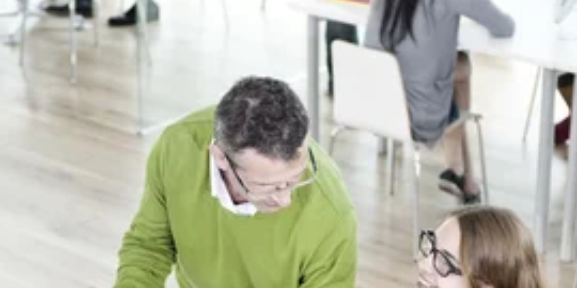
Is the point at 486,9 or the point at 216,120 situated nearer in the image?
the point at 216,120

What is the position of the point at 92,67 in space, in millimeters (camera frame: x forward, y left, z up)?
(7247, 936, 369)

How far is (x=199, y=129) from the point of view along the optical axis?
3136 millimetres

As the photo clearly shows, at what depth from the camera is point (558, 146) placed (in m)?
6.29

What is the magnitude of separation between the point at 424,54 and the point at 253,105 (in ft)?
8.72

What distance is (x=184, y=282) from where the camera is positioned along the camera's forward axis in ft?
11.3

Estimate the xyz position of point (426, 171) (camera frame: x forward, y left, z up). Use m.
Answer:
(6.13, -0.55, -0.11)

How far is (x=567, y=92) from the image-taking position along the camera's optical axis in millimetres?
6219

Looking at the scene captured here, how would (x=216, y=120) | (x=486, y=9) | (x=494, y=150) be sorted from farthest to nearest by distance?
(x=494, y=150)
(x=486, y=9)
(x=216, y=120)

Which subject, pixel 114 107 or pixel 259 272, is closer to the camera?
pixel 259 272

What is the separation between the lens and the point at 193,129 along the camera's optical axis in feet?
10.3

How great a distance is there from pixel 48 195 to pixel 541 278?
318 cm

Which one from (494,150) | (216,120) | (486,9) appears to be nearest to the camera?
(216,120)

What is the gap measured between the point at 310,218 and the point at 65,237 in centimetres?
268

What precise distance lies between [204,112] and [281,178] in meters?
0.45

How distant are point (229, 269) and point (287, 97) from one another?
57cm

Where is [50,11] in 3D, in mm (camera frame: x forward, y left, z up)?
(7950, 1251, 697)

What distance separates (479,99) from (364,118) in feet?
5.09

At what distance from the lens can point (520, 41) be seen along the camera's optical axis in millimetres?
5492

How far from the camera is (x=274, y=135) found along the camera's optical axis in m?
2.73

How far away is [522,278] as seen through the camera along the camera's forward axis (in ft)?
10.00

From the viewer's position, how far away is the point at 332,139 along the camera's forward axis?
20.0ft

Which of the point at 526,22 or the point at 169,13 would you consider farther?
the point at 169,13
